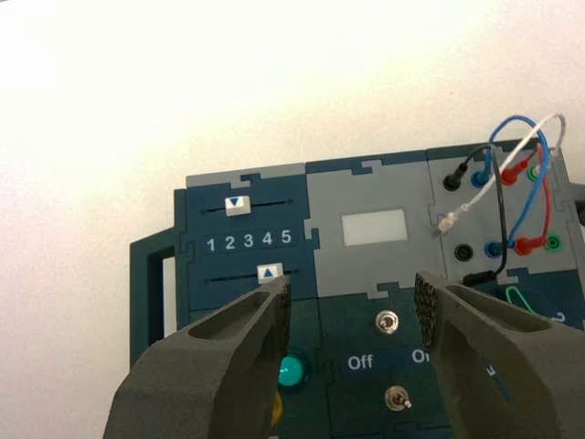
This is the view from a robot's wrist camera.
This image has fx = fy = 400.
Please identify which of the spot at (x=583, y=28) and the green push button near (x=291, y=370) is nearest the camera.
the green push button near (x=291, y=370)
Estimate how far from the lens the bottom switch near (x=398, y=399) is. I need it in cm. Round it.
around 27 centimetres
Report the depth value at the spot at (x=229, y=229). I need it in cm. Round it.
around 32 centimetres
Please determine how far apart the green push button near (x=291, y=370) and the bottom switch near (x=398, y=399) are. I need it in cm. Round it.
around 8 centimetres
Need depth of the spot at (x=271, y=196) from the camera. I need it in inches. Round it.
around 13 inches
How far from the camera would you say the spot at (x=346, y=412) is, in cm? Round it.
around 28 centimetres
